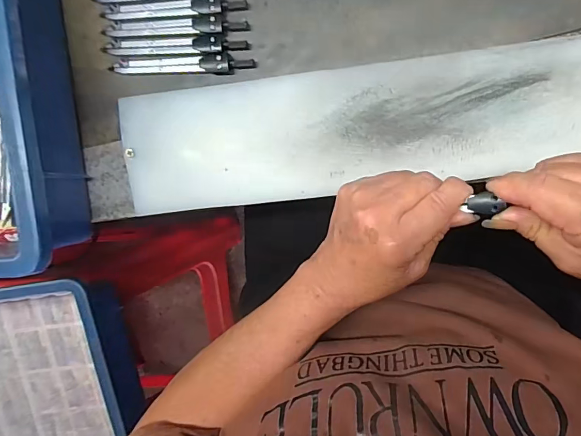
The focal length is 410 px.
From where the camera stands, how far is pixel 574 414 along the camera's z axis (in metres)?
0.18

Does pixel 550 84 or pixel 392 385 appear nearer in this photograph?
pixel 392 385

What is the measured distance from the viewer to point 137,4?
35.9 centimetres

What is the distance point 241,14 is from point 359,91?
0.11 meters

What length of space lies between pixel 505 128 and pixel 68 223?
1.103 ft

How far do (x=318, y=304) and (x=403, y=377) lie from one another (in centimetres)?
7.3

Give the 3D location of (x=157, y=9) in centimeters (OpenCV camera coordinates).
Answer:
(-9.5, -15.6, 35.5)

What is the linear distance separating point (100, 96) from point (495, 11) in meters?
0.31

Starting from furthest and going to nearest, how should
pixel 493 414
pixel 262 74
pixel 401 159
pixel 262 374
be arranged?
1. pixel 262 74
2. pixel 401 159
3. pixel 262 374
4. pixel 493 414

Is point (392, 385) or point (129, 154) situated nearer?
point (392, 385)

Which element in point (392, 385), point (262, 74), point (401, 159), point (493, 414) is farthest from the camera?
point (262, 74)

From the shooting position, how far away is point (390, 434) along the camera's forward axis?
19.9cm

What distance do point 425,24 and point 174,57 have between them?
193 mm

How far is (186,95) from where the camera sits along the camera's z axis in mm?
352

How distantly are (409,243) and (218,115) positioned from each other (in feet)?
0.63

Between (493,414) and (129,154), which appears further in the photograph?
(129,154)

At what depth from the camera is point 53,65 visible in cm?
34.9

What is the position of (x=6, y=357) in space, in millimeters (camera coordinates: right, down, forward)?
(-369, 192, 609)

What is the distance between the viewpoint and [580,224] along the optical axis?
0.18m

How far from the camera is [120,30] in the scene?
0.36m

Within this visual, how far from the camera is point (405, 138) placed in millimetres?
312

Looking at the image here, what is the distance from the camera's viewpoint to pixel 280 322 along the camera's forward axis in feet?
0.93

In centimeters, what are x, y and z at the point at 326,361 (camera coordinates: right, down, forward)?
(2.5, 9.5, 26.1)
